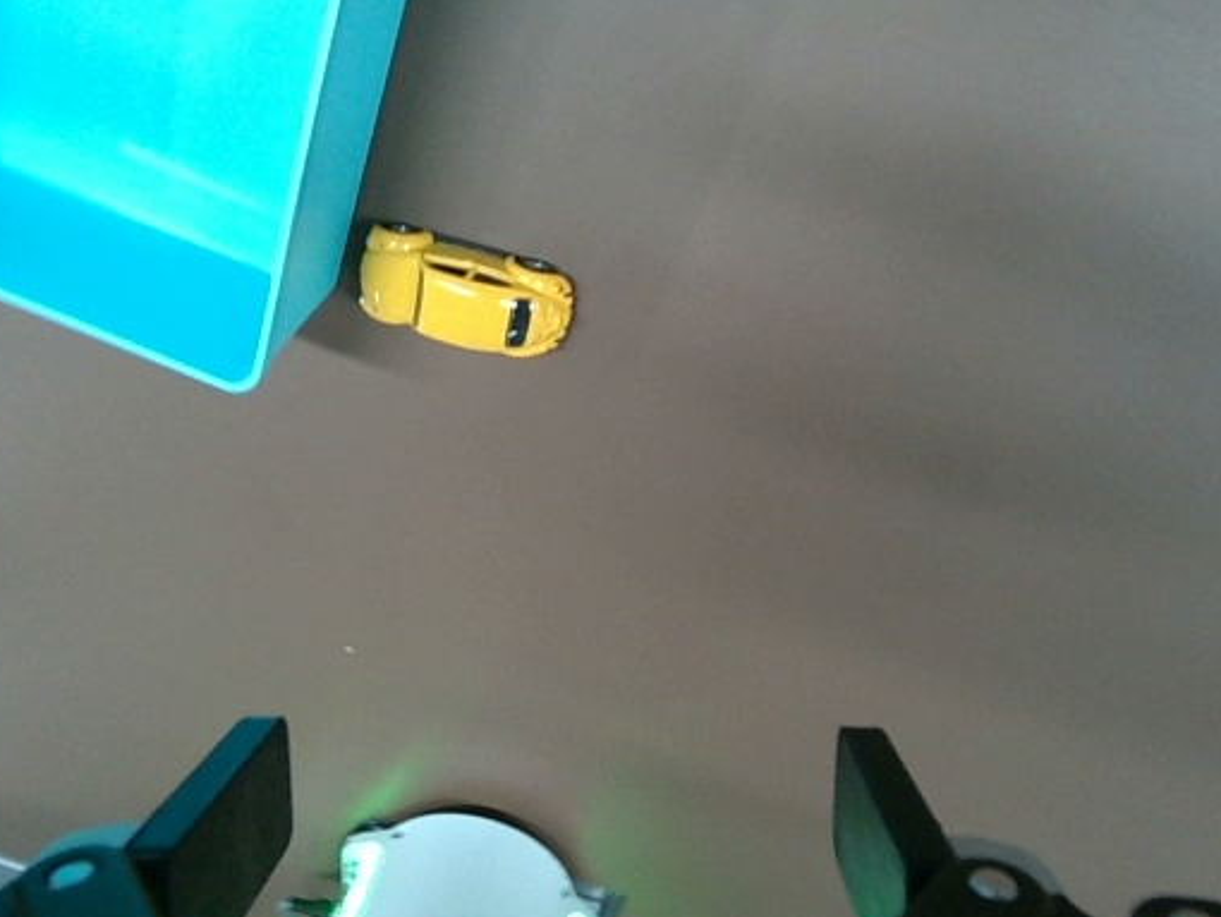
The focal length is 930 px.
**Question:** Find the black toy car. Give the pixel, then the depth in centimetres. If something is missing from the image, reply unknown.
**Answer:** unknown

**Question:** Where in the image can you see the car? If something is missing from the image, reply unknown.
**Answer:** (x=472, y=298)

